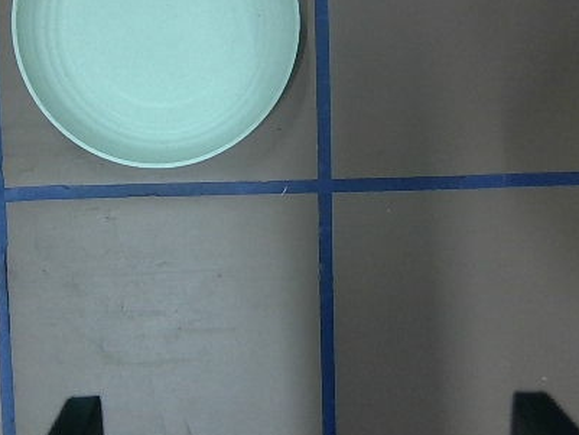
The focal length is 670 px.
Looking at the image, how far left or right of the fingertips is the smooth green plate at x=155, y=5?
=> The left/right gap between the gripper fingers and the smooth green plate at x=155, y=5 measures 3.2 inches left.
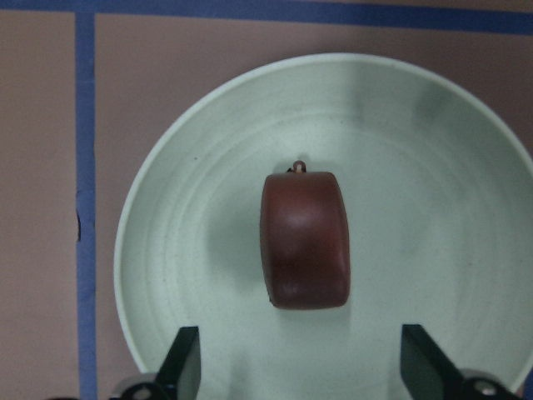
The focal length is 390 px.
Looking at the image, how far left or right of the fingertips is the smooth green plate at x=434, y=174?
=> The left/right gap between the gripper fingers and the smooth green plate at x=434, y=174 measures 2.6 inches right.
